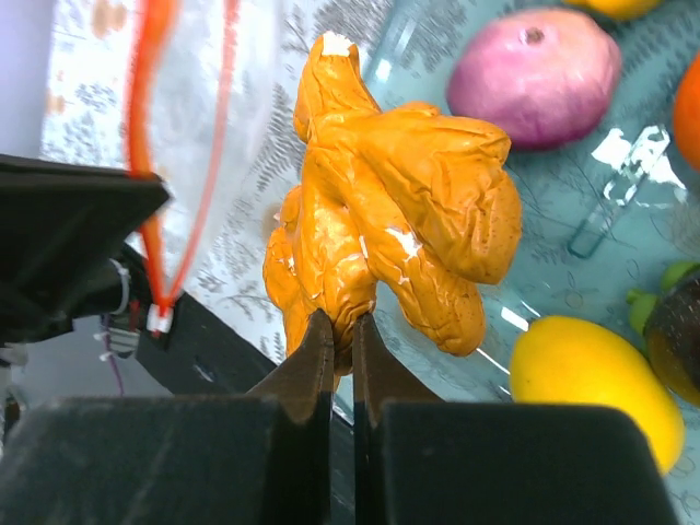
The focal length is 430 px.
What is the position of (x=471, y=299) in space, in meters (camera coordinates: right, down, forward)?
(0.030, 0.008, 0.106)

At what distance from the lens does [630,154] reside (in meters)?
0.223

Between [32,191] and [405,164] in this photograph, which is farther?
[32,191]

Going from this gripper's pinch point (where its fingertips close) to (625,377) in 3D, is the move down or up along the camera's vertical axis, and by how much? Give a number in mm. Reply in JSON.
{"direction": "down", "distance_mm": 29}

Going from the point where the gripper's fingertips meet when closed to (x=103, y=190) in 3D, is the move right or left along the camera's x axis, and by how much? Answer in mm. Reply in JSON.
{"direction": "left", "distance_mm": 110}

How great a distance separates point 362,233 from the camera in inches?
4.80

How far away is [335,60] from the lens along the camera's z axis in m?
0.125

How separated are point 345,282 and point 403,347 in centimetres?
18.9

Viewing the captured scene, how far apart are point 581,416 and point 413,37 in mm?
300

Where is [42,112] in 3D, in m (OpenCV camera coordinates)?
(-0.454, -0.228, 0.625)

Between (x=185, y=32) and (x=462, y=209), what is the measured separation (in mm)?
428

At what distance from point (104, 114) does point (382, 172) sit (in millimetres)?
523

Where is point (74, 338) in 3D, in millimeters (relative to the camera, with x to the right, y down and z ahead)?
(-392, 101, 605)

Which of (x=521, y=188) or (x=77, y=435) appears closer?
(x=77, y=435)

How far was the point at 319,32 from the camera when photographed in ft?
1.066

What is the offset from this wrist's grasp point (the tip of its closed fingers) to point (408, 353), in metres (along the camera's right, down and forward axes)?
(0.043, 0.043, 0.159)

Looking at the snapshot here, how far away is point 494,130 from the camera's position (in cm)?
9.1

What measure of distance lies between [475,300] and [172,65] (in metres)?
0.438

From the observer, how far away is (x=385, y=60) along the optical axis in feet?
0.974

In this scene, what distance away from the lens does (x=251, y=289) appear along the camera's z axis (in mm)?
392

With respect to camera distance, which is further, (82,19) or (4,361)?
(82,19)

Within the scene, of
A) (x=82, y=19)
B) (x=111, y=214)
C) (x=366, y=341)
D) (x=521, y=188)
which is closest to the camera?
(x=366, y=341)

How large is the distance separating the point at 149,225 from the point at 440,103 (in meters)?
0.192

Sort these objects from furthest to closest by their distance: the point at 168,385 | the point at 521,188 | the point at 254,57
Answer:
the point at 168,385
the point at 254,57
the point at 521,188

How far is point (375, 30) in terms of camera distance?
29.8 cm

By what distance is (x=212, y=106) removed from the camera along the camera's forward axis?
399mm

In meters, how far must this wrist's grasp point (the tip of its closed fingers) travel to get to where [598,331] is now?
0.134
